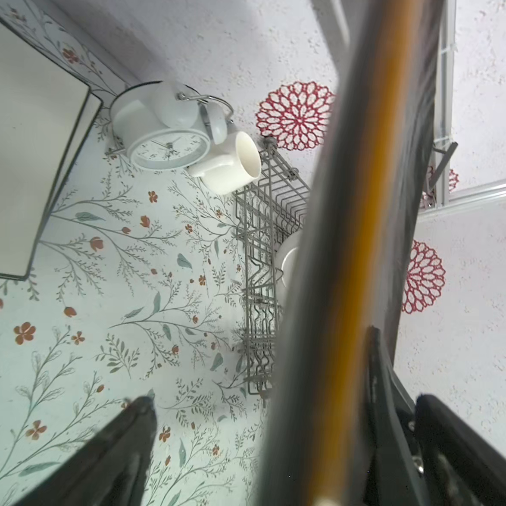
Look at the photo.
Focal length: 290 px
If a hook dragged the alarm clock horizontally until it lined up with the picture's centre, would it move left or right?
right

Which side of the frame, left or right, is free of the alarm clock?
right

